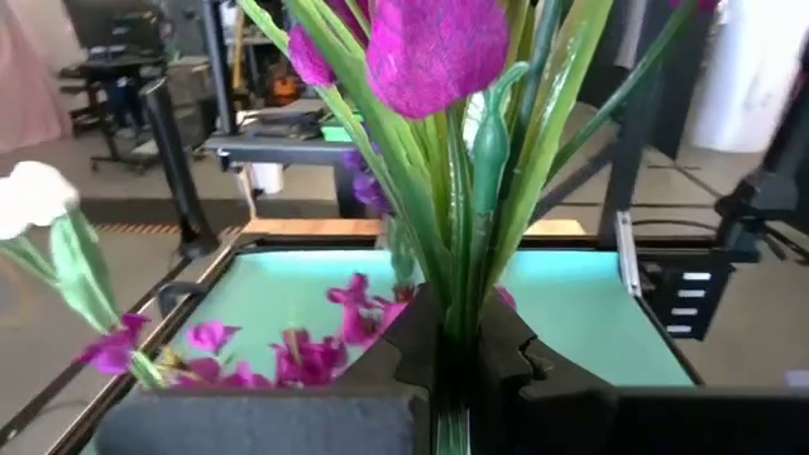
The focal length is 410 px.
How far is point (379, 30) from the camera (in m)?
0.075
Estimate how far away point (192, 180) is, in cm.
241.5
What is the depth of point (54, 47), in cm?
435.3
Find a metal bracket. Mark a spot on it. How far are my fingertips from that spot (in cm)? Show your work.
Where the fingertips would meet: pixel (446, 302), depth ~ 11.0 cm
Metal bracket: pixel (627, 254), depth ~ 70.6 cm
Ahead = object depth - fingertip depth = 70.6 - 11.0 = 59.6 cm
Right of the fingertips ~ 37.0 cm
Down from the fingertips ~ 2.1 cm
Total distance = sqrt(ahead**2 + right**2 + down**2) = sqrt(59.6**2 + 37.0**2 + 2.1**2) = 70.2 cm
